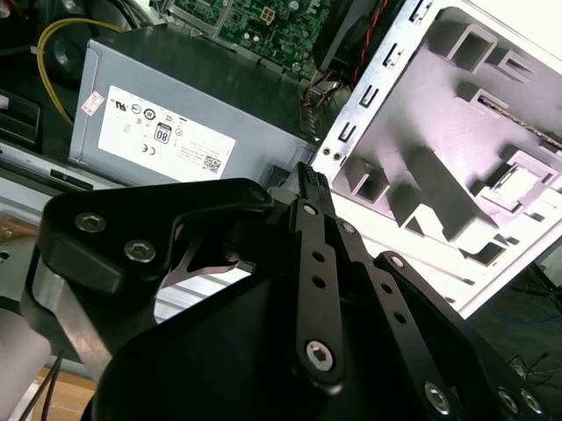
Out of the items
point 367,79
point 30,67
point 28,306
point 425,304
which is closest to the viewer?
point 28,306

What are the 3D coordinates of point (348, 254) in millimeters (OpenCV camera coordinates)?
(21, 15, 110)

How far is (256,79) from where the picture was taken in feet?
0.921

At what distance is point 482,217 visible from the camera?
0.253 m

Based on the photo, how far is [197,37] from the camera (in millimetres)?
304

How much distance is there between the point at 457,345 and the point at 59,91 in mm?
396

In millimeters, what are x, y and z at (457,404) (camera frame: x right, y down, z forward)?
(33, 37, 65)

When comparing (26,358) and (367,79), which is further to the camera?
(26,358)

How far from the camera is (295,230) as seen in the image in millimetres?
106

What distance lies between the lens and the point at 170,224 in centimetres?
8.6

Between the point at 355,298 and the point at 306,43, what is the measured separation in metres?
0.274

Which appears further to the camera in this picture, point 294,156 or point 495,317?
point 495,317

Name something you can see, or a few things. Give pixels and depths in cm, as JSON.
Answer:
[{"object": "tray", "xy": [439, 114], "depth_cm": 35.0}, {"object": "power supply", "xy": [176, 114], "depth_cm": 20.5}]

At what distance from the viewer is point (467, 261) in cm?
45.8

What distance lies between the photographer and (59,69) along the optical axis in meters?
0.337

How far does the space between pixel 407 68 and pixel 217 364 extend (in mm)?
340

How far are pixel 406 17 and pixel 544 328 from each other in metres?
2.146

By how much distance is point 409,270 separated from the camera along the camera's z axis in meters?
0.115
